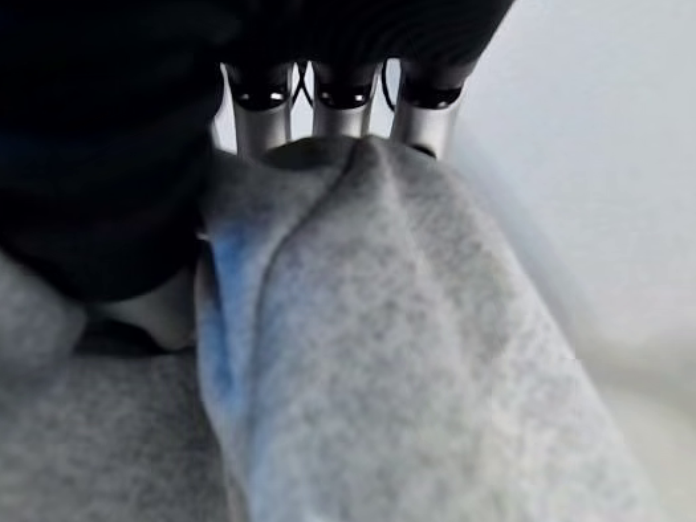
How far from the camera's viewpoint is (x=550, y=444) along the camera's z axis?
7.0 cm

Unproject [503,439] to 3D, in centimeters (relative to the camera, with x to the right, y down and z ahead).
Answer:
(2.4, 2.8, 6.7)

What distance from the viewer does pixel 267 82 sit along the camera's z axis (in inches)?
4.26

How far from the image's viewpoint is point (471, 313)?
0.08 metres

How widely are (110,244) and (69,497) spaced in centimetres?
4.8

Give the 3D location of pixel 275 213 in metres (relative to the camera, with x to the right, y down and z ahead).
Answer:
(-0.014, -0.009, 0.077)

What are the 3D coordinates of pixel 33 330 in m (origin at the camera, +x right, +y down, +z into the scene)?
(-0.055, 0.012, 0.067)

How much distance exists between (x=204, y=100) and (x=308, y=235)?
28 millimetres

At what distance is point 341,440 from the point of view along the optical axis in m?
0.06

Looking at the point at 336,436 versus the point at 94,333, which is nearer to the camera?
the point at 336,436

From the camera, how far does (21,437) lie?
7.0 cm

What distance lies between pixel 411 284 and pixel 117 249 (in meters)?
0.05

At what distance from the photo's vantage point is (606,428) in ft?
0.26

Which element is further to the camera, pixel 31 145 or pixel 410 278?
pixel 410 278

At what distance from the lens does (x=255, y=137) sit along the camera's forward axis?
119mm

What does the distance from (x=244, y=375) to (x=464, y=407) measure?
35mm

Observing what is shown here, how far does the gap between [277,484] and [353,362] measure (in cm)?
2.1

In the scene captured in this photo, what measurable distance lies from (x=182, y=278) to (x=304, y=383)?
0.04m

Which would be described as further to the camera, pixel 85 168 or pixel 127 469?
pixel 127 469

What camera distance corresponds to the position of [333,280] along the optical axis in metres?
0.07

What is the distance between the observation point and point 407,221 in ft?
0.27
